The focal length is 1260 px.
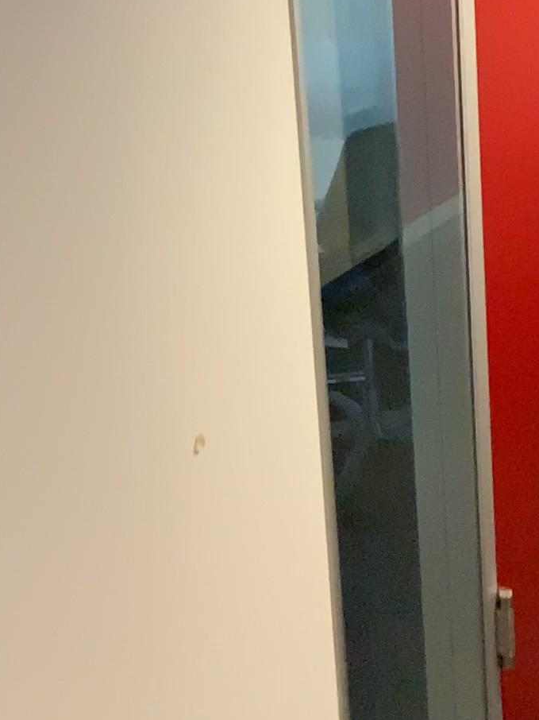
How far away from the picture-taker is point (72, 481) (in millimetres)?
954

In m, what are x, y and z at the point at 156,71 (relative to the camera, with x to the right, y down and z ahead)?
(-0.09, -0.23, 0.99)

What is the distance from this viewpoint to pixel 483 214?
1749mm

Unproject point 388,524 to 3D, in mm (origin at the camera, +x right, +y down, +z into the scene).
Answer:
(179, 242, 1926)

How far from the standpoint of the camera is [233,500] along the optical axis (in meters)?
1.18

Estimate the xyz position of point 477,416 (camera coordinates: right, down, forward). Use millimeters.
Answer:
(299, 81, 1821)

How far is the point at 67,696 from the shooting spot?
978 millimetres

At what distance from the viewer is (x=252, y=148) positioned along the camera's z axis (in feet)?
3.71

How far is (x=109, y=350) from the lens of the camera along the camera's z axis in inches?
38.5

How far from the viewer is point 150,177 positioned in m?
1.00

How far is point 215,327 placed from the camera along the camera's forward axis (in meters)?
1.11

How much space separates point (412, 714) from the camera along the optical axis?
2210 mm
